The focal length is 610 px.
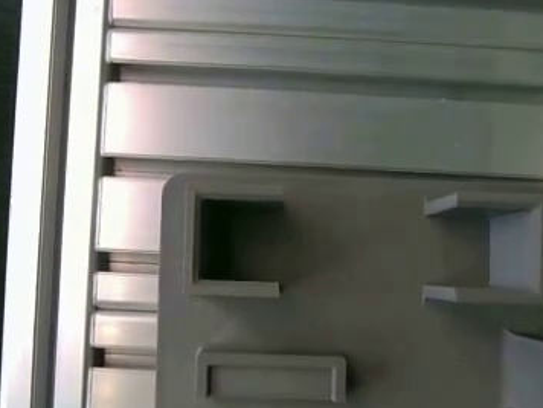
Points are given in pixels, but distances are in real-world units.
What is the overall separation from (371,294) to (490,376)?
0.06 meters

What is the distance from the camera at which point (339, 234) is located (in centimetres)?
24.6

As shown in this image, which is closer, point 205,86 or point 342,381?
point 342,381

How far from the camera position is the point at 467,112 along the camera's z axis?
0.26 m

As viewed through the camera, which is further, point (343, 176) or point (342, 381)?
point (343, 176)

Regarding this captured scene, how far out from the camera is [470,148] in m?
0.26

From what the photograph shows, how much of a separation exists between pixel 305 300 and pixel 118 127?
0.11m

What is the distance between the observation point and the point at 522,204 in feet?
0.69

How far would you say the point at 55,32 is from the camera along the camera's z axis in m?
0.26

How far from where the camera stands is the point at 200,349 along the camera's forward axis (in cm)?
23.9

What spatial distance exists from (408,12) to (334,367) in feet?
0.49

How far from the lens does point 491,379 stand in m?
0.24

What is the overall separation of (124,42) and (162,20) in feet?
0.06

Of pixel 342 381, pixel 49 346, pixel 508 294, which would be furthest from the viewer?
pixel 49 346

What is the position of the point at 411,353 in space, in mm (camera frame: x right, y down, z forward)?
(57, 61, 242)

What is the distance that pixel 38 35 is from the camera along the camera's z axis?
0.841 feet

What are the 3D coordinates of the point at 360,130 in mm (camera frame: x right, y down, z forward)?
(37, -30, 256)
